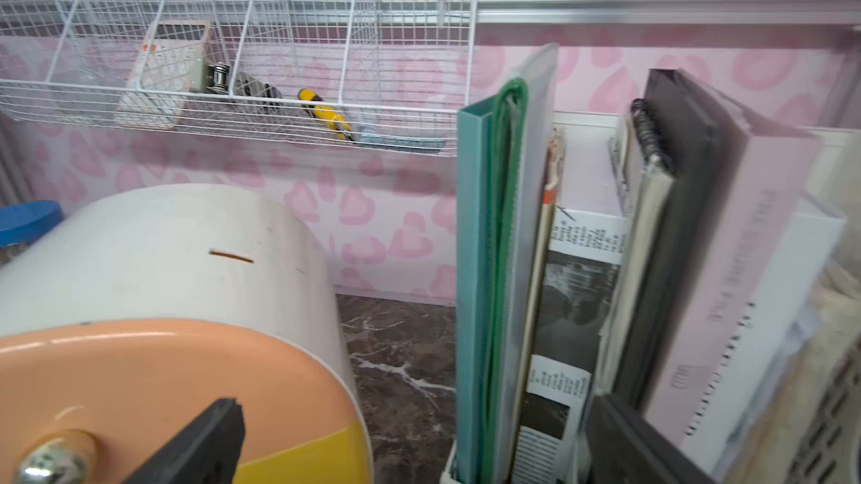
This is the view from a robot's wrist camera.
the blue lid at 13,224 axial distance ahead of gripper (meters) ... 0.223
the blue lid at 13,224 left/right of gripper ... left
